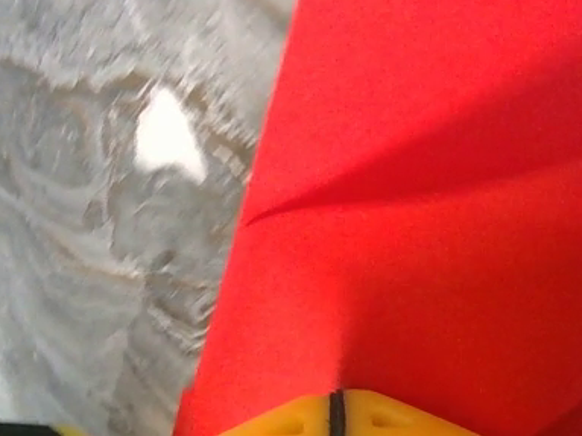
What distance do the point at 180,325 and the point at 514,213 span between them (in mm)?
76

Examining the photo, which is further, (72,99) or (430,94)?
(72,99)

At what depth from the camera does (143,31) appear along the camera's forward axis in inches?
4.58

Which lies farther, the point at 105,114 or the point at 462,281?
the point at 105,114

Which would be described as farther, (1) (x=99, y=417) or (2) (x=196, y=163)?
(1) (x=99, y=417)

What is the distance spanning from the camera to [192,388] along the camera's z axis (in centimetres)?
12.4

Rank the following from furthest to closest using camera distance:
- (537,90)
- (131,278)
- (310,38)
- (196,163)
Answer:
(131,278) > (196,163) > (310,38) > (537,90)

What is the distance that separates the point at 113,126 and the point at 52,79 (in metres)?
0.03

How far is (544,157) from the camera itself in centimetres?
6.7

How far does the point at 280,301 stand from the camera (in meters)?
0.10

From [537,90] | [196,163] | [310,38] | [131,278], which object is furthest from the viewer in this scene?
[131,278]

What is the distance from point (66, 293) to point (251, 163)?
76mm

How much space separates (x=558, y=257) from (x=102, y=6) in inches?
4.02

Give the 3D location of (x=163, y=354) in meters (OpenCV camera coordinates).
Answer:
(-0.027, 0.029, 0.130)

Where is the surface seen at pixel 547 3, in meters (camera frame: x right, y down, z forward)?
(0.030, -0.025, 0.066)

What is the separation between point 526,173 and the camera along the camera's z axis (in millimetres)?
69

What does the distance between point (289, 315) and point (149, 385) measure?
0.05 meters

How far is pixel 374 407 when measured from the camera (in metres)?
0.08

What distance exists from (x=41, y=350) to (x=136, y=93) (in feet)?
0.28

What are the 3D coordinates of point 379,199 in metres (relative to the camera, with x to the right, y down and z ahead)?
(0.013, -0.003, 0.084)

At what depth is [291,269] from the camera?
0.10 m

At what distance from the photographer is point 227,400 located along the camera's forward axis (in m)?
0.12

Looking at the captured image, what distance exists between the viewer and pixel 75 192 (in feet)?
0.47
